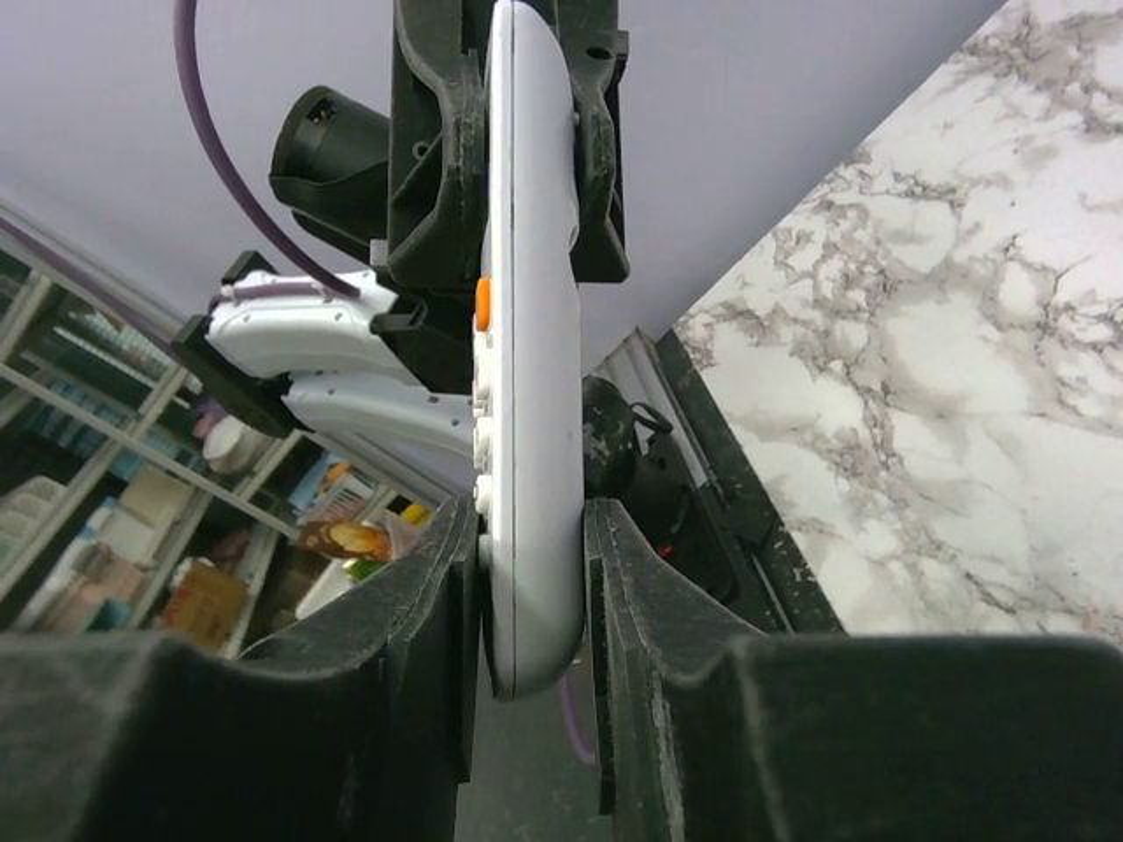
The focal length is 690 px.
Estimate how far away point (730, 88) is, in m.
0.634
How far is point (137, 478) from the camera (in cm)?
235.6
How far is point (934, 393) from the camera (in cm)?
40.6
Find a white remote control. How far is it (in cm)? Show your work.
Pixel: (529, 311)
Opposite edges: (474, 349), (579, 347)
Size in pixels = sqrt((579 - 474)^2 + (349 - 347)^2) = 105 px
True size ≈ 2.1 cm
Distance from the camera = focal length * true size / size in pixels = 690 * 2.1 / 105 = 13.8 cm
